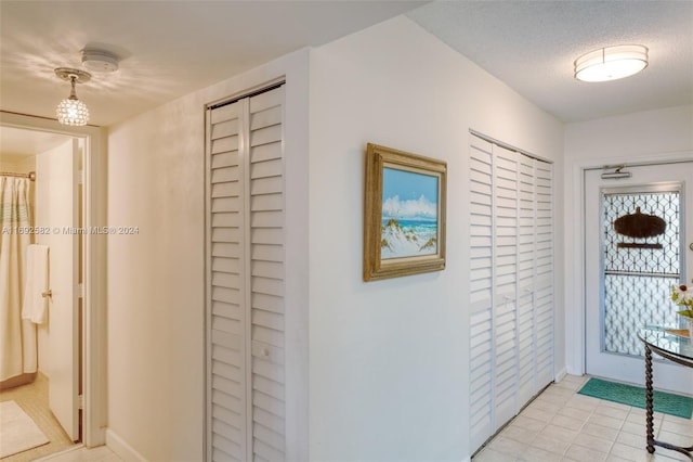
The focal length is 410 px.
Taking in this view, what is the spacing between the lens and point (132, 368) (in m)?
2.46

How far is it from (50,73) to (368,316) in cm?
167

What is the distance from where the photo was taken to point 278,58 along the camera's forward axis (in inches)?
62.0

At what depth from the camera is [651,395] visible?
2.49 m

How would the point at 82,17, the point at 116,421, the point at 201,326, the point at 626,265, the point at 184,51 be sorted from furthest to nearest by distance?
the point at 626,265, the point at 116,421, the point at 201,326, the point at 184,51, the point at 82,17

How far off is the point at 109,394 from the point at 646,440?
3.46 metres

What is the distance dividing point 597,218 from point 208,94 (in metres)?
3.57

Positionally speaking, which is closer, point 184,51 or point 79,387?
point 184,51

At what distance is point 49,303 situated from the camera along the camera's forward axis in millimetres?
3223

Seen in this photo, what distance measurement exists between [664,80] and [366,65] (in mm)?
2361

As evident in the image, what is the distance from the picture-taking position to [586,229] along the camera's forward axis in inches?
152

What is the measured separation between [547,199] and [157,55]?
10.5ft

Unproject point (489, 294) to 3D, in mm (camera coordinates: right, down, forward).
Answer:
(923, 408, 2631)

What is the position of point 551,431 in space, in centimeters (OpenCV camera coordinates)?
(140, 137, 280)

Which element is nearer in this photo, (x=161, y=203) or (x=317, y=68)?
(x=317, y=68)

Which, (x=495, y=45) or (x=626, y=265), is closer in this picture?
(x=495, y=45)

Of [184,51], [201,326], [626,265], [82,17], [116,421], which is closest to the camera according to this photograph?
[82,17]

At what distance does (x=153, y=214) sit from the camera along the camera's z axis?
229 centimetres

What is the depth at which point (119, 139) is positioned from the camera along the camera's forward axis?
8.48ft

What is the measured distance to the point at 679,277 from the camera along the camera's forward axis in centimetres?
342

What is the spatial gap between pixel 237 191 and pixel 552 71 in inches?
84.0

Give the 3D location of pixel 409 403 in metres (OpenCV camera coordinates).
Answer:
(0.30, 0.81, 1.91)

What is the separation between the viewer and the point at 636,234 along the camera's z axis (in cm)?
362
